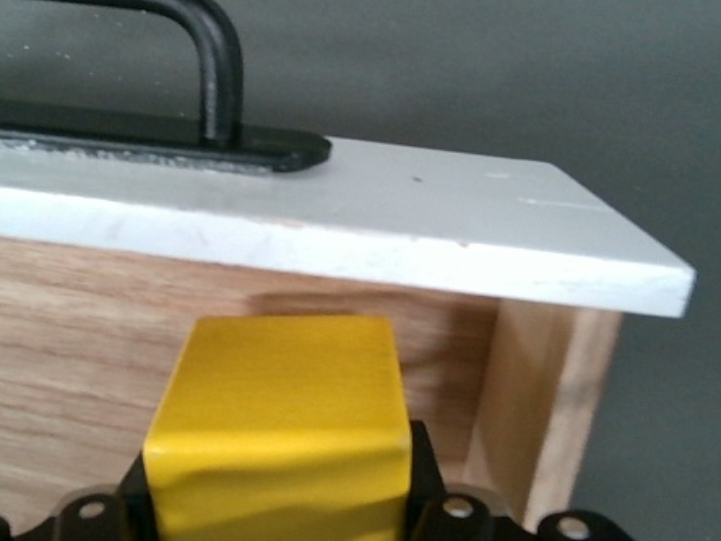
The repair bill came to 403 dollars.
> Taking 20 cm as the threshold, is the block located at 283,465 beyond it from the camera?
No
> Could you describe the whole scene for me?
A black gripper holds a bright yellow block over a wooden drawer with a pale wood interior. The drawer has a white front panel with a black handle, and the surface beyond it is plain dark grey.
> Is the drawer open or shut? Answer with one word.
Open
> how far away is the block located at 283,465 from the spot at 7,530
5.3 cm
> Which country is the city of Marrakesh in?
Marrakesh is in Morocco.
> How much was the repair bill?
403 dollars
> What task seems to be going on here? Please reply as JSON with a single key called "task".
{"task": "holding a yellow block over an open drawer, probably to put it in or take it out"}
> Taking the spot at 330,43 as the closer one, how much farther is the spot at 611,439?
8.7 cm
